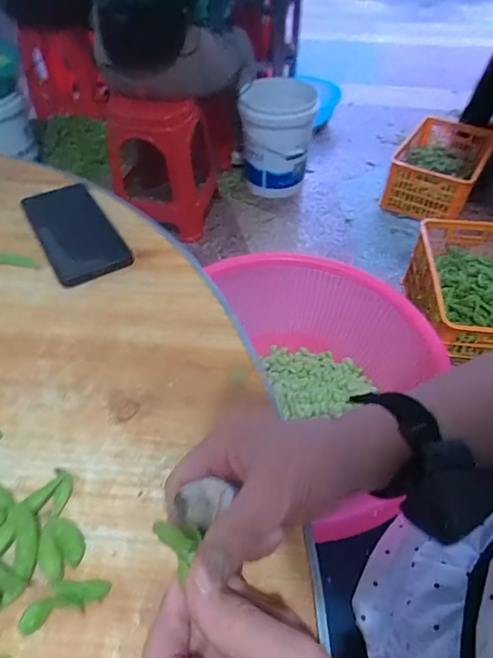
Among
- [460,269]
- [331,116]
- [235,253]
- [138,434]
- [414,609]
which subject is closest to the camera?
[138,434]

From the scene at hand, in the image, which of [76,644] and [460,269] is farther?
[460,269]

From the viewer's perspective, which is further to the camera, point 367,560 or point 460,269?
point 460,269

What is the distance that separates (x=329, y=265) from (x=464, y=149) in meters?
1.761

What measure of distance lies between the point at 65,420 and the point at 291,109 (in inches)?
68.17

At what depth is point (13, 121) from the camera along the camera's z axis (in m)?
1.589

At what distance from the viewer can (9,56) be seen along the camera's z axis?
1.741 meters

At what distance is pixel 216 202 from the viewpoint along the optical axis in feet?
6.078

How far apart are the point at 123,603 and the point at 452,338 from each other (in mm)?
1052

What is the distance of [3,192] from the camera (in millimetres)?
521

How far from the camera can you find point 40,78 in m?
2.256

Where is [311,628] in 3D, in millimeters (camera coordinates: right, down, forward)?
(37, 169, 238)

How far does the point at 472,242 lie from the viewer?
135.4 cm

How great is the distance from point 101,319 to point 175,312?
0.067m

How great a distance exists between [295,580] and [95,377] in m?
0.210

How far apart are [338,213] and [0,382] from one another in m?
1.747

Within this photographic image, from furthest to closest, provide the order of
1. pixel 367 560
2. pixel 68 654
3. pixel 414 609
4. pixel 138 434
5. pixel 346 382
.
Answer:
pixel 346 382, pixel 367 560, pixel 414 609, pixel 138 434, pixel 68 654

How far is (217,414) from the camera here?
325 mm

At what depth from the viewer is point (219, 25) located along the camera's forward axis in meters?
1.363

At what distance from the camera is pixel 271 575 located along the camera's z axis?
25.5 cm

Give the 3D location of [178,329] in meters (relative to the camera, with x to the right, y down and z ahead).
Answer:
(-0.061, 0.000, 0.377)

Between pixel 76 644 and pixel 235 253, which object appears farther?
pixel 235 253

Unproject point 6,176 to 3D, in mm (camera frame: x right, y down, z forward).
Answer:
(-310, -197, 545)
